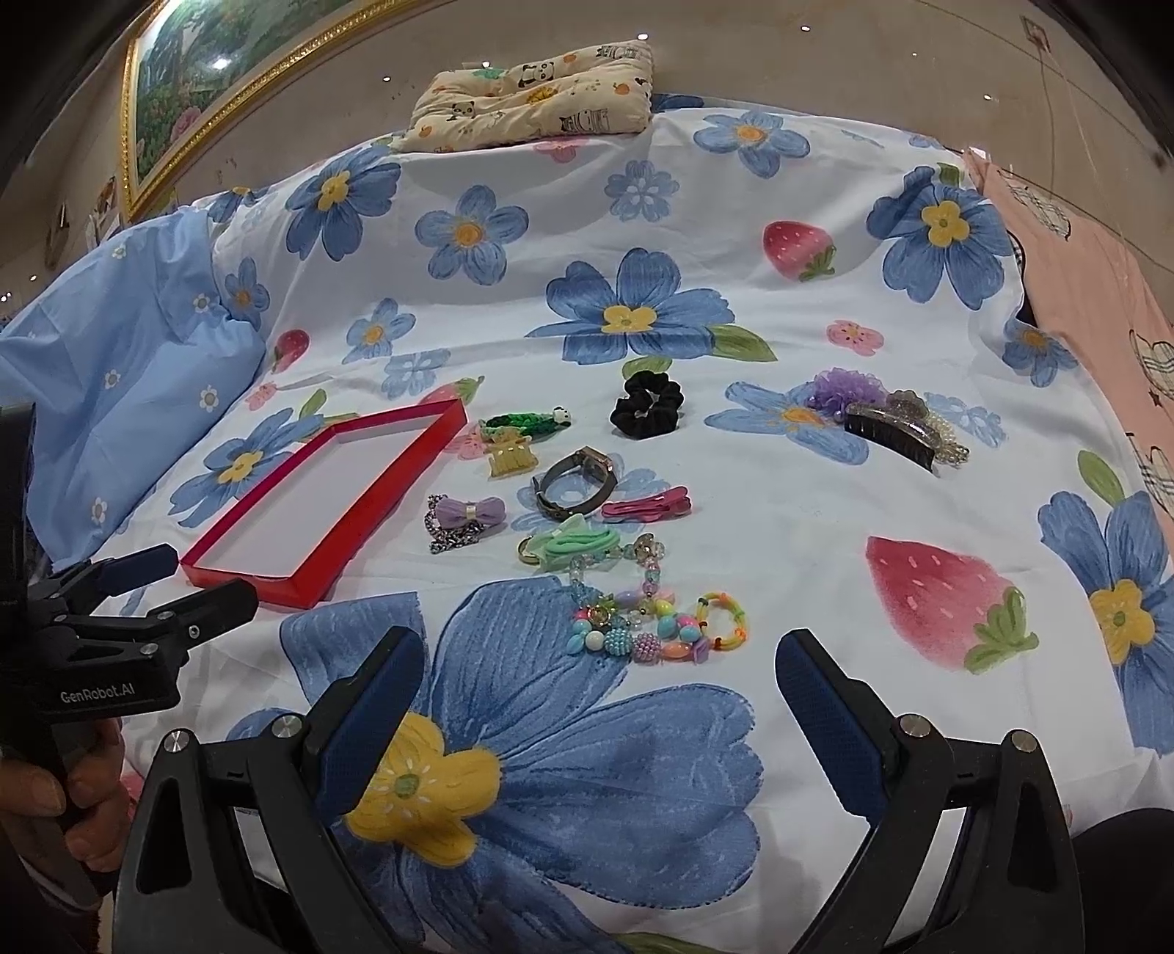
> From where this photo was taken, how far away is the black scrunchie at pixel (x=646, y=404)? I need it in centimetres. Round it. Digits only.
40
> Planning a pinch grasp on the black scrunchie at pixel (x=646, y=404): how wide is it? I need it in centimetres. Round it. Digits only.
5
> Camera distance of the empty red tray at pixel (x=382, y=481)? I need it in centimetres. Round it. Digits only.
34
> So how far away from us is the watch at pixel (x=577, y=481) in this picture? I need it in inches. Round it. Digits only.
14
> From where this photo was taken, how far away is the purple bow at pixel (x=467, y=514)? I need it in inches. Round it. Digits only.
12
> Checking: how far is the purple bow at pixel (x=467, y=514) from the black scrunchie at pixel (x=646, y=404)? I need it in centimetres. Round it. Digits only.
19
